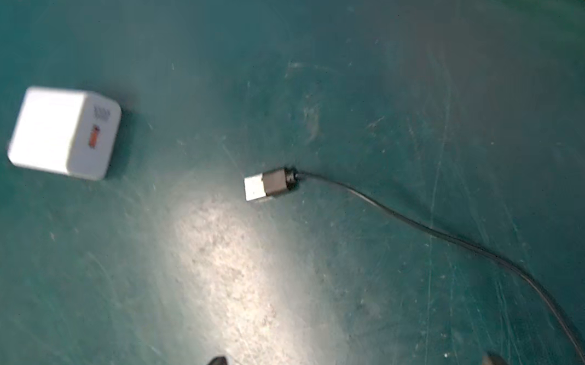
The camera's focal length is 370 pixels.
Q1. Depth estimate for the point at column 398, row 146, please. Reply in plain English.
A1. I'd say 7.6 inches.

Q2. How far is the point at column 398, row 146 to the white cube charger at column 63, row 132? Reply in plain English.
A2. I'd say 8.0 inches.

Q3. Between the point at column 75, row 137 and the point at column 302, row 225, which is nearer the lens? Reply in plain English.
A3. It looks like the point at column 302, row 225 is nearer.

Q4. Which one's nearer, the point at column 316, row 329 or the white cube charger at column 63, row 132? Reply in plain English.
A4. The point at column 316, row 329 is the nearer one.

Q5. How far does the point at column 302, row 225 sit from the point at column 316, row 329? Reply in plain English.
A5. Best guess: 2.0 inches.

